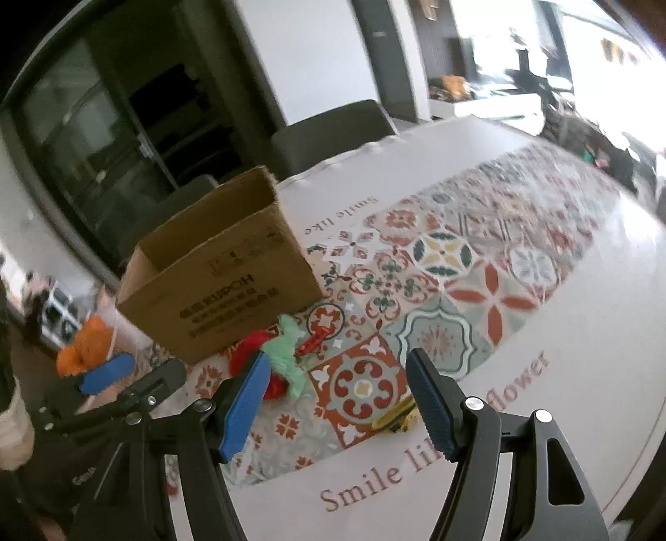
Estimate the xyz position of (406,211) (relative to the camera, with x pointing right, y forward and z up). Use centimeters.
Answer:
(11.5, 40.5, 12.5)

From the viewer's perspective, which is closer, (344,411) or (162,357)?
(344,411)

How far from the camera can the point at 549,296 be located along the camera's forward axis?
240 millimetres

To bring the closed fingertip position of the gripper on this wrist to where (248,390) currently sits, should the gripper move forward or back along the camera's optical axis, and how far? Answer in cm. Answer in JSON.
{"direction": "back", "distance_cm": 3.8}

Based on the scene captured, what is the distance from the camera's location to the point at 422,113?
233.8 centimetres

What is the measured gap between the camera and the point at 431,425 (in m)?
0.080

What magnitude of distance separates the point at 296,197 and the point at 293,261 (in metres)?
0.317

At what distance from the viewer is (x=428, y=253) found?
0.337 m

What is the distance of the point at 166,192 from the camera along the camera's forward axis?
46.67 inches

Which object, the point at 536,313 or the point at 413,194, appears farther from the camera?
the point at 413,194

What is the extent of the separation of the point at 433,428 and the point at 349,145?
0.727 meters

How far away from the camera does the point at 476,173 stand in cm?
42.9

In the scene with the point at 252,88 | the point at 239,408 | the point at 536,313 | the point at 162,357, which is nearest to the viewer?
the point at 239,408

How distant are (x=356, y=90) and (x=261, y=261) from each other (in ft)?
4.836

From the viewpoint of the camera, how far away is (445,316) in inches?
10.79

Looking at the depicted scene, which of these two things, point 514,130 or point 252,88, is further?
point 252,88

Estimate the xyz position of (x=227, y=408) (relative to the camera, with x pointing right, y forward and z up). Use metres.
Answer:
(-0.038, 0.076, -0.042)

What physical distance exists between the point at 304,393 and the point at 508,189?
1.567ft

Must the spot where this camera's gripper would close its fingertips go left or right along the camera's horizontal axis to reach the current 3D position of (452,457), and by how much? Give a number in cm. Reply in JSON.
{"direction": "right", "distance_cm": 3.5}

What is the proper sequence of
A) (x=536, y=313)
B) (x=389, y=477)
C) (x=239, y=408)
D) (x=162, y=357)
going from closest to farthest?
(x=239, y=408) → (x=389, y=477) → (x=536, y=313) → (x=162, y=357)

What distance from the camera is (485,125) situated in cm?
58.1

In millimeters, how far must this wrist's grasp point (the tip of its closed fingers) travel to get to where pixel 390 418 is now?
121

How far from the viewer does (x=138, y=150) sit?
0.943 meters

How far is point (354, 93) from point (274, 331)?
148.5cm

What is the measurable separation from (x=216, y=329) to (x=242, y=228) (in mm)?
146

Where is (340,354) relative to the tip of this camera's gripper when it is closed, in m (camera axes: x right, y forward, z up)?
(0.003, 0.154, -0.040)

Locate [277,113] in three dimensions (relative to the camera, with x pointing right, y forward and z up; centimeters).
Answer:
(-31.5, 111.9, 92.6)
